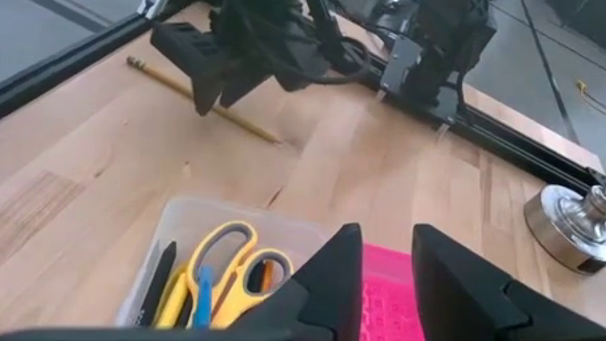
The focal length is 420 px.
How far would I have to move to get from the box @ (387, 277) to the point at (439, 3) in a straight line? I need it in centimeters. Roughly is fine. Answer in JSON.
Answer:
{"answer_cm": 36}
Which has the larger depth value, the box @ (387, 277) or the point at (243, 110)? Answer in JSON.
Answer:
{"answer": "point at (243, 110)"}
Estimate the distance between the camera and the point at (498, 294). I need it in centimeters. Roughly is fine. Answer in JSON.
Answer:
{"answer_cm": 7}
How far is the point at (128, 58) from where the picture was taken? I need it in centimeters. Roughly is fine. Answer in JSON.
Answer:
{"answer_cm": 48}
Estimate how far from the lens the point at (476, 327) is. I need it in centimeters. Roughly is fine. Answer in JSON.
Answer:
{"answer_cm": 7}
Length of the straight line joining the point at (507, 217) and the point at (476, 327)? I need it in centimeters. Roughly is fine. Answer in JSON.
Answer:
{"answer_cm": 53}
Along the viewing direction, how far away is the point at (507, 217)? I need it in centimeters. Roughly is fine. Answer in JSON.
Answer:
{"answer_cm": 53}
